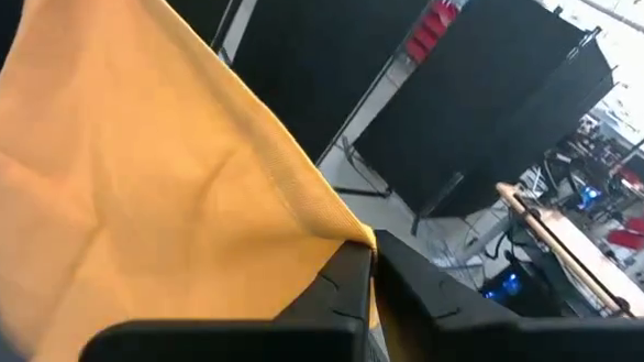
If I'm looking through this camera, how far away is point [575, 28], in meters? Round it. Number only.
2.20

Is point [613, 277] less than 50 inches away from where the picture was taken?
no

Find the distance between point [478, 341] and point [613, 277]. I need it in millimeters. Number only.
2707

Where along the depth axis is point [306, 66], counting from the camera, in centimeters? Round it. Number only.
177

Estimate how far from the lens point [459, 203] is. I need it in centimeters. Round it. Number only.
323

